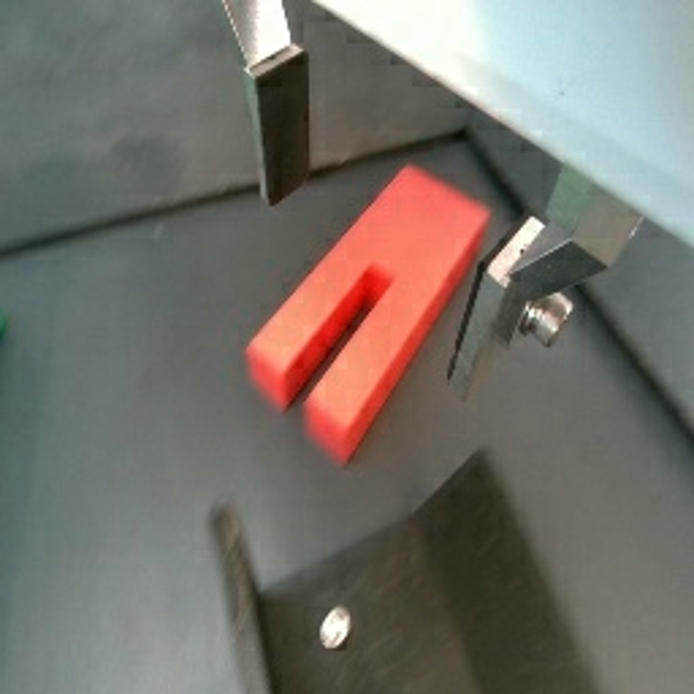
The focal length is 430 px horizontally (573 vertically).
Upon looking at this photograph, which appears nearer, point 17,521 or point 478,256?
point 17,521

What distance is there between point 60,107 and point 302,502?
0.24 meters

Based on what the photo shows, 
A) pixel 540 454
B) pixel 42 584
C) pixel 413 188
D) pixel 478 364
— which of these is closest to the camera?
pixel 478 364

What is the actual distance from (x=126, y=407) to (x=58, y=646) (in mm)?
86

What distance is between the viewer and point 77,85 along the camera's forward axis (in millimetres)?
269

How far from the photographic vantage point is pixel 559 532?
19.7cm

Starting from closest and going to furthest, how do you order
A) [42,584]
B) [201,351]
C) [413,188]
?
[42,584] → [201,351] → [413,188]

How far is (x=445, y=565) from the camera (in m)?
0.18

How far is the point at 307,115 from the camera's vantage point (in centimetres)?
15.6

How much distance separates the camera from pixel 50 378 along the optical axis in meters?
0.23

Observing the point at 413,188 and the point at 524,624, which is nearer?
the point at 524,624

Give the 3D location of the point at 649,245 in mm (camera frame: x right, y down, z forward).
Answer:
(177, -45, 240)

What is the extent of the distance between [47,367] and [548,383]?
0.28 m

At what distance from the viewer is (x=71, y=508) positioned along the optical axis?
0.20m

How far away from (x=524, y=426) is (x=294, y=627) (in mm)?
138

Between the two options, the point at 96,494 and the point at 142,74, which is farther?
the point at 142,74

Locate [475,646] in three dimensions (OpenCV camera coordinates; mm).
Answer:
(53, 86, 163)

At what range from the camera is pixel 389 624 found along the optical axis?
17.1cm

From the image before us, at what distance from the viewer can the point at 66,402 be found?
22.6cm

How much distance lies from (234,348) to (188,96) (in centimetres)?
14.1

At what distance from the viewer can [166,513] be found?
19.9cm

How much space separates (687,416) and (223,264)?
0.884ft

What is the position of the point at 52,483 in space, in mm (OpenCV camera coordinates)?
(-139, 49, 204)
